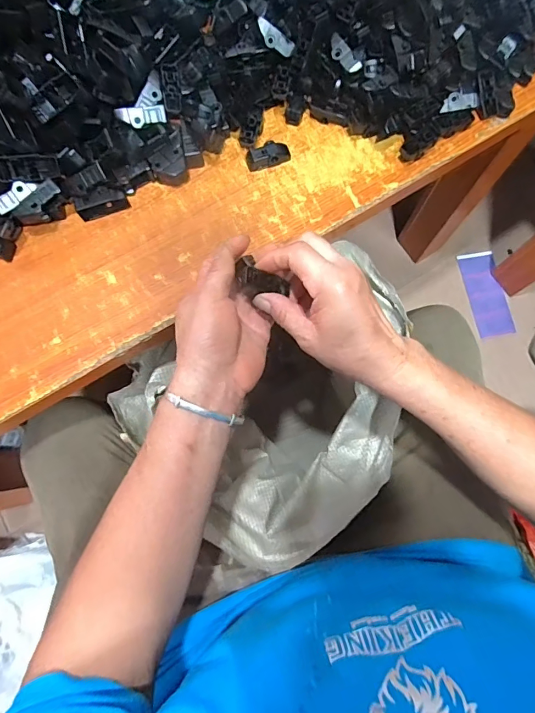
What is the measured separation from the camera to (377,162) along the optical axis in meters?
0.44

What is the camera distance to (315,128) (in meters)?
0.45

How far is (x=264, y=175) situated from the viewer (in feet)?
1.44

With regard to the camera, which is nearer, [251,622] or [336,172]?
[251,622]

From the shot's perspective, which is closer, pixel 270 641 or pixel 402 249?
pixel 270 641

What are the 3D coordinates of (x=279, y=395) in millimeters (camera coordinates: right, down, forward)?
(25, 80, 871)

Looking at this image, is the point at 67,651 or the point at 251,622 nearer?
the point at 67,651

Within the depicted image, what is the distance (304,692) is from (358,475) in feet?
0.90

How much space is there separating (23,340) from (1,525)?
724 mm

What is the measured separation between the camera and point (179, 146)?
0.42 meters

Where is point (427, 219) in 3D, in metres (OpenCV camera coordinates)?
(0.344, -0.294, 0.884)

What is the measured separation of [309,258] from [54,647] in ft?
1.01

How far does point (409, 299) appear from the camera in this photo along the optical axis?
103.6 cm

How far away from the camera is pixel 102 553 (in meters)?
0.29

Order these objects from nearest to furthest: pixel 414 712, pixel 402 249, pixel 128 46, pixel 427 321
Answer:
pixel 414 712
pixel 128 46
pixel 427 321
pixel 402 249

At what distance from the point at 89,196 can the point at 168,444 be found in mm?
266

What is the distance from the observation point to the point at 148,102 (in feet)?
1.38

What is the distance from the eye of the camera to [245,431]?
23.21 inches

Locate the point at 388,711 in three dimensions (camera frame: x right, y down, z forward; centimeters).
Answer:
(6.9, 20.1, 24.5)

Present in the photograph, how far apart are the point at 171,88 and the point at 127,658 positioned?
19.38 inches

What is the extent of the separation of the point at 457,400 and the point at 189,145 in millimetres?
353

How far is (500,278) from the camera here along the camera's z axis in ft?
3.35

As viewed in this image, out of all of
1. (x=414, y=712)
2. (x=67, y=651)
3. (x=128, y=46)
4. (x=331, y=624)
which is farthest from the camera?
(x=128, y=46)
